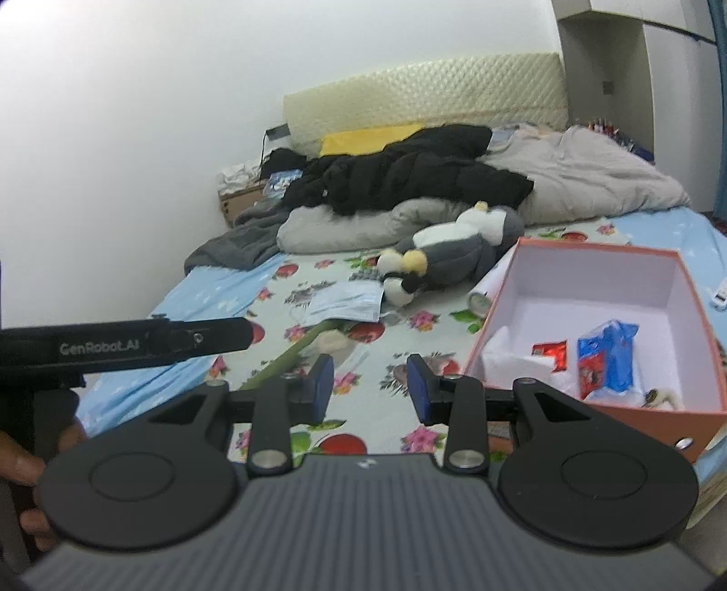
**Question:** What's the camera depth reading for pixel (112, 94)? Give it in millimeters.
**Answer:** around 1109 mm

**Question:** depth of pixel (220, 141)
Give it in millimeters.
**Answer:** around 1814 mm

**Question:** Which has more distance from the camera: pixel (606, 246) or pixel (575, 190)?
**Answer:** pixel (575, 190)

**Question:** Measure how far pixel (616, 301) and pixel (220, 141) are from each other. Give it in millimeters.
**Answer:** around 2106 mm

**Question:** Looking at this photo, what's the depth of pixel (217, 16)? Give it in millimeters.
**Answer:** around 1555 mm

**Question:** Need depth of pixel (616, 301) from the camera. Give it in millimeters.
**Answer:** around 481 mm

